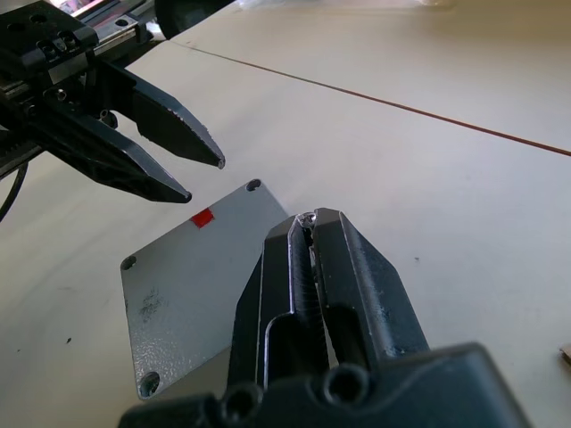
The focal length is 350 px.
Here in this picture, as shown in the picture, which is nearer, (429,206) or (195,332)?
(195,332)

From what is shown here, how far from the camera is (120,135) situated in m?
0.14

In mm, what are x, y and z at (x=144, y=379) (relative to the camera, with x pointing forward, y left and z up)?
(111, 45, -54)

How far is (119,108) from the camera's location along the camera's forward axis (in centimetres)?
17.2

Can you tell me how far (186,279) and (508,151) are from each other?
0.19 metres

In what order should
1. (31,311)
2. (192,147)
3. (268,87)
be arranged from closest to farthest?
(192,147)
(31,311)
(268,87)

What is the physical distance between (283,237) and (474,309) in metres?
0.10

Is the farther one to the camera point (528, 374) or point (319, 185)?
point (319, 185)

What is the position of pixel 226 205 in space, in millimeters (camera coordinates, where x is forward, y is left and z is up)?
(151, 26, 2)

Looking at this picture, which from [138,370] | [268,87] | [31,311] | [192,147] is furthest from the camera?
[268,87]

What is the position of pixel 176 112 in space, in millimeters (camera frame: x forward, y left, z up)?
(161, 51, 46)

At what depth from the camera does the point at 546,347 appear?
12.9cm

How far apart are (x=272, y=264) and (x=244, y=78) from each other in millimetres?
314

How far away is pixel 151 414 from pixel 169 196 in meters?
0.10

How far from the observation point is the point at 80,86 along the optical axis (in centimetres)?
15.8

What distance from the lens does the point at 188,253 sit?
5.49 inches

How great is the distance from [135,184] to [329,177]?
110 millimetres

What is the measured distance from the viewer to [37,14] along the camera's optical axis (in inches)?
5.61

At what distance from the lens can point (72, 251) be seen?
10.46 inches

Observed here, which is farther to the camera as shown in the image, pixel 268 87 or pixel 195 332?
pixel 268 87

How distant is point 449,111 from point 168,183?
0.608 ft

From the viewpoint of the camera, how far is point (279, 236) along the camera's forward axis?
0.09 meters

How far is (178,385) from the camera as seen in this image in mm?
106
